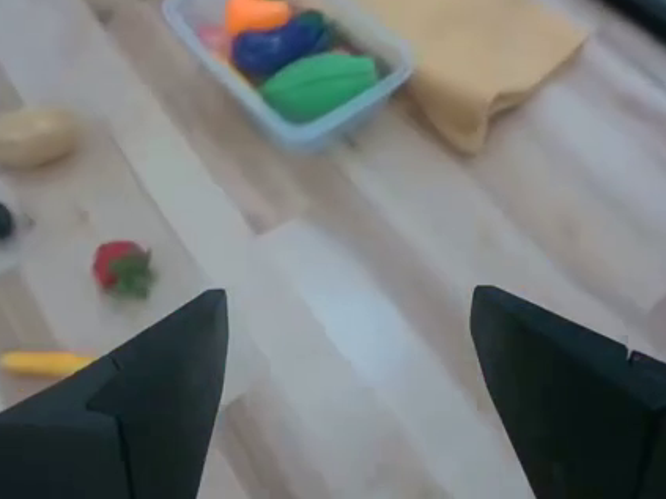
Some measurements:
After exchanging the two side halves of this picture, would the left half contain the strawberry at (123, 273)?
No.
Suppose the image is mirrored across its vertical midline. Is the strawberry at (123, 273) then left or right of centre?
Right.
